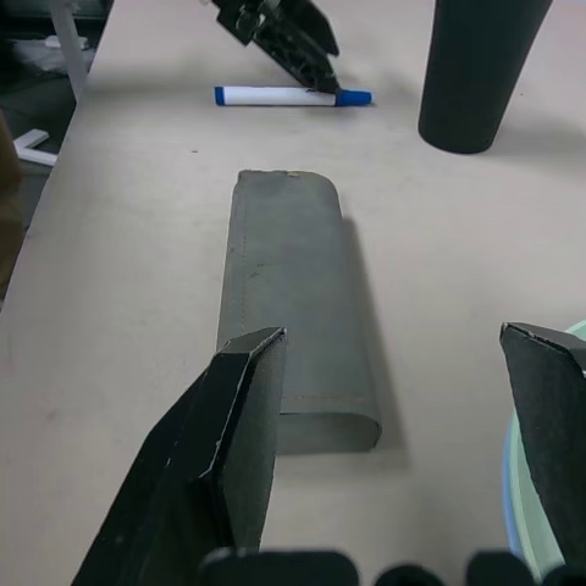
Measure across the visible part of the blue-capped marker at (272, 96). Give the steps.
True size ≈ 12.2 cm
Edge pixels: (214, 96), (371, 97)
Size in pixels = sqrt((371 - 214)^2 + (97 - 96)^2) = 157 px
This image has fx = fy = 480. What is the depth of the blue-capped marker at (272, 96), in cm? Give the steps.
Depth = focal length * true size / size in pixels = 480 * 12.2 / 157 = 37.3 cm
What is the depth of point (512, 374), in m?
0.100
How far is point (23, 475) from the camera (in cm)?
15.6
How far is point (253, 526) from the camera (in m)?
0.074
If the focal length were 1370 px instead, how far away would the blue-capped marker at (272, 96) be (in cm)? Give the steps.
Depth = focal length * true size / size in pixels = 1370 * 12.2 / 157 = 106.5 cm
